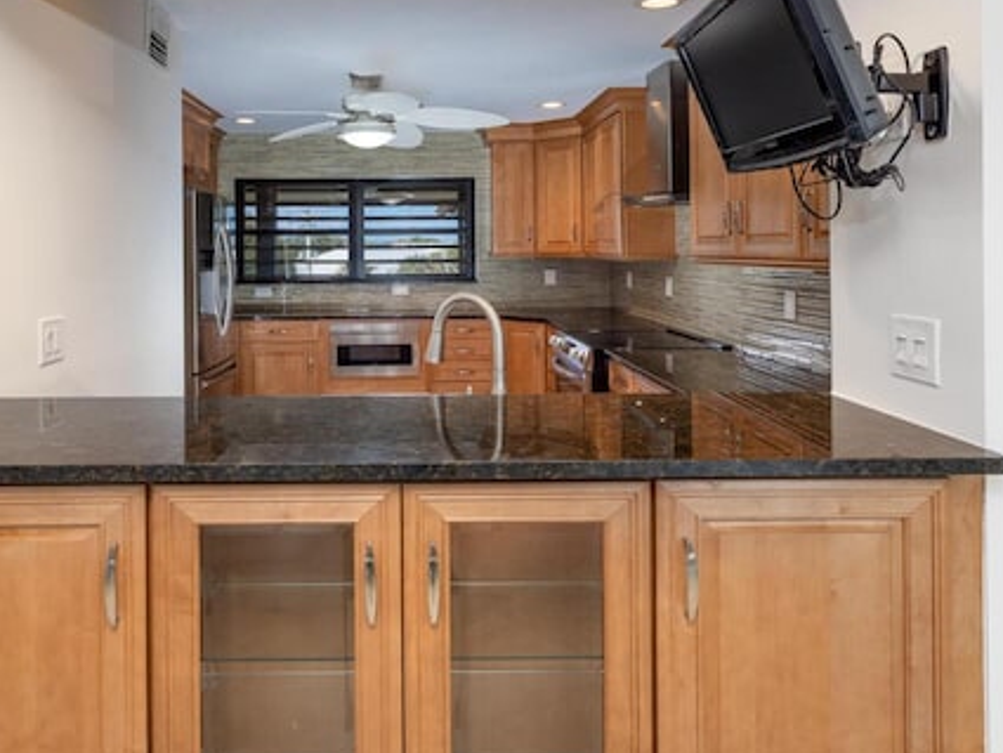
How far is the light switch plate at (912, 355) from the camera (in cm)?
141.2
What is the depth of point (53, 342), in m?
2.01
